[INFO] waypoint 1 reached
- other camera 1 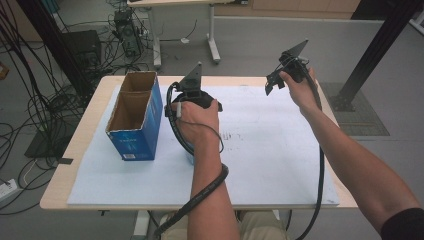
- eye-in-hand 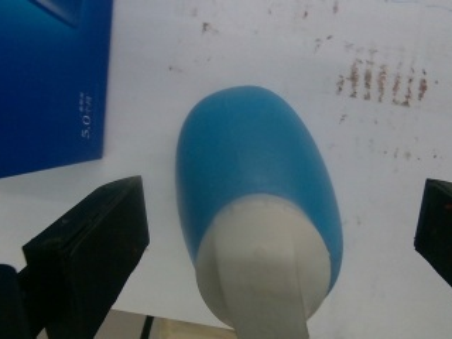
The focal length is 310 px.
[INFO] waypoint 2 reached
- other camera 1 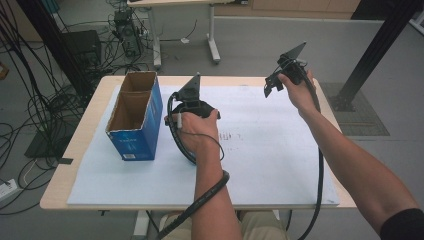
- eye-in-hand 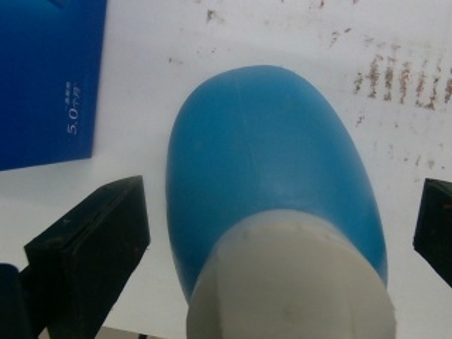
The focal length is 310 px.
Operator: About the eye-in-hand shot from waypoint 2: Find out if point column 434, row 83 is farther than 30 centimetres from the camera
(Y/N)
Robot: N
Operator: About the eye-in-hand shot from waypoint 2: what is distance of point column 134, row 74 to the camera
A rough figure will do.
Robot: 23 centimetres
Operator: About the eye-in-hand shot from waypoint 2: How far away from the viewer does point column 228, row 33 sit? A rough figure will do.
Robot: 22 centimetres
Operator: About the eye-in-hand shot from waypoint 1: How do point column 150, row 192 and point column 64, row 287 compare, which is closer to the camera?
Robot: point column 64, row 287
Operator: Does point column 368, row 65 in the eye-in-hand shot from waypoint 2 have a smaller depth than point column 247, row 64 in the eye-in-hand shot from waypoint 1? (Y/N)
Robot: Y
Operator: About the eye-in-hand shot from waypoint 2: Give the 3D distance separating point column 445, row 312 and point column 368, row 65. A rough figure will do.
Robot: 20 centimetres
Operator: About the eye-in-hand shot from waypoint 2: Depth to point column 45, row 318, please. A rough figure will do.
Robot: 6 centimetres
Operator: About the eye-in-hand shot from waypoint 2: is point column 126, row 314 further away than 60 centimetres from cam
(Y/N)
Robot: N
